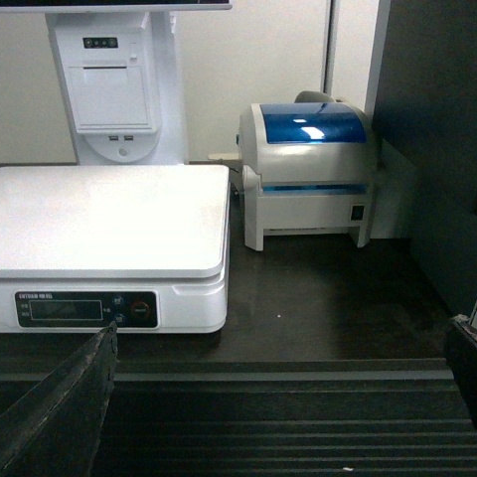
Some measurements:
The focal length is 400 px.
how far ahead of the gripper tips is the white-and-blue printer along its axis
a: 7.5 inches
b: 16.0 inches
b
Estimate how far the white-and-blue printer sits to the left or right of the gripper tips.
a: left 2.8 inches
b: right 2.8 inches
b
